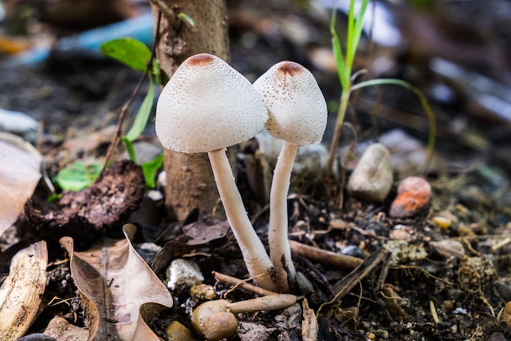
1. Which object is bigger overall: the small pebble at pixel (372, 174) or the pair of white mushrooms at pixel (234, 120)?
pair of white mushrooms
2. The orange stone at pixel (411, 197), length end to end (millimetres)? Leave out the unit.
21
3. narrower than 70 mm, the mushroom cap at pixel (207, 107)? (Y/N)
Y.
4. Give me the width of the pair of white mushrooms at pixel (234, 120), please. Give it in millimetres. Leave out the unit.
53
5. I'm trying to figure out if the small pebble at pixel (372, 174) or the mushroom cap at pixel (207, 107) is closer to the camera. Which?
mushroom cap
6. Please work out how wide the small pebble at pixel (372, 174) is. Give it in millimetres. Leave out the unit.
17
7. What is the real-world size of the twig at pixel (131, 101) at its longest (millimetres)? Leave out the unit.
69
